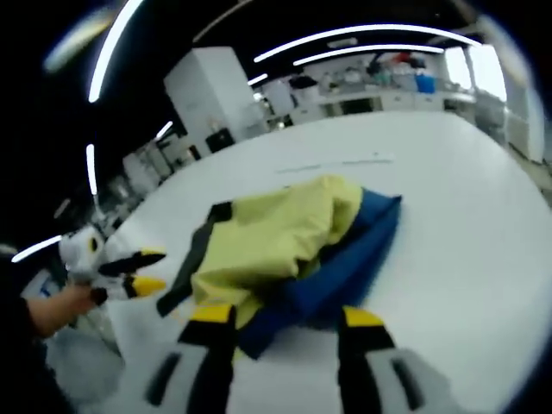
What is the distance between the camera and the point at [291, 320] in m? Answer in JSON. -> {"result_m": 0.136}
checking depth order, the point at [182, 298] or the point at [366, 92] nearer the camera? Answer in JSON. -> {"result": "point at [182, 298]"}
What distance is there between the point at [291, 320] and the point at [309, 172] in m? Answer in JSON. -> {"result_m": 0.338}
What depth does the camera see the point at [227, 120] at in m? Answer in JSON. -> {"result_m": 2.324}
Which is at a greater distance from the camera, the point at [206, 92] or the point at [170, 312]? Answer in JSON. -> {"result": "point at [206, 92]"}
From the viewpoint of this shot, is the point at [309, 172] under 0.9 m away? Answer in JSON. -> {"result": true}
